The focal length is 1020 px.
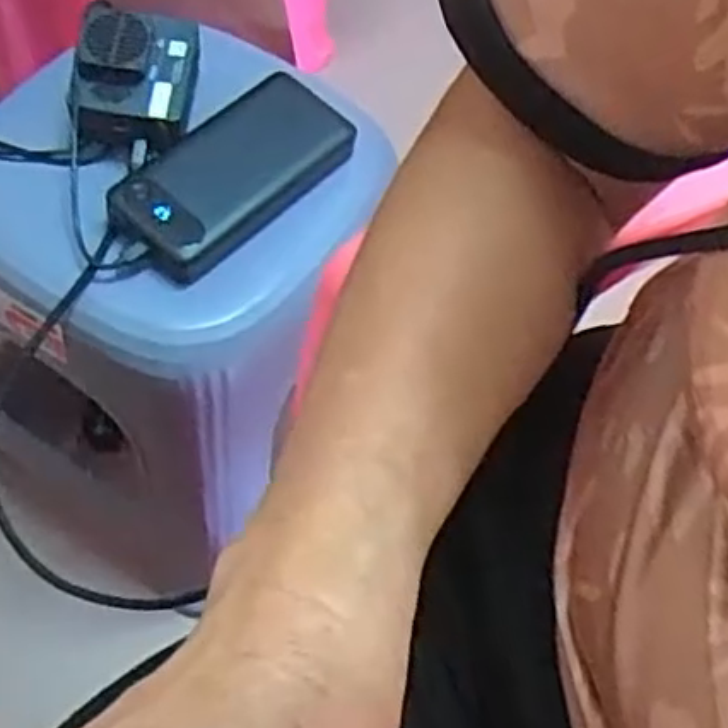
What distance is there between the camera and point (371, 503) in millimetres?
235

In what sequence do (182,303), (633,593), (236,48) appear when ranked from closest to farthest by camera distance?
(633,593) < (182,303) < (236,48)

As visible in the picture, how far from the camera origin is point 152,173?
605mm

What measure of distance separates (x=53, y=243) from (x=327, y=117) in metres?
0.192

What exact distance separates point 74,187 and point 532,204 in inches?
16.08

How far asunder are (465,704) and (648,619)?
110mm

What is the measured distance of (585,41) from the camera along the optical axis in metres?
0.269

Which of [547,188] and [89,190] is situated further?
[89,190]

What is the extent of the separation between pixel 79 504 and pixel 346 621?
0.629m

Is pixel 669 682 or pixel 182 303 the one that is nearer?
pixel 669 682

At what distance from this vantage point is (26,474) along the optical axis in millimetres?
793

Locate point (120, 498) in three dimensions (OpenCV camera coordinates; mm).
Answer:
(-189, 103, 797)

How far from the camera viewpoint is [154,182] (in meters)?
0.603

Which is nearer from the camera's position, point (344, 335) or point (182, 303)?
point (344, 335)

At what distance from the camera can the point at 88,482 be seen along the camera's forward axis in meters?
0.794

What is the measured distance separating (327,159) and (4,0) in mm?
421

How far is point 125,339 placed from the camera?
1.923ft

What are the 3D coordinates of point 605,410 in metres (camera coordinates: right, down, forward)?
(0.078, 0.015, 0.338)

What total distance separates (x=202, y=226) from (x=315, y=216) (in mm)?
71

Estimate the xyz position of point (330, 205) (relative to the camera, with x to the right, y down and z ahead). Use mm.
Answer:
(-21, -99, 632)

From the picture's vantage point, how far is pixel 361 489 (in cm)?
23.7

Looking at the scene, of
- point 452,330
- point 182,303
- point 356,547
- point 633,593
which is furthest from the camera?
point 182,303

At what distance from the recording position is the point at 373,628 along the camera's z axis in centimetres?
21.7
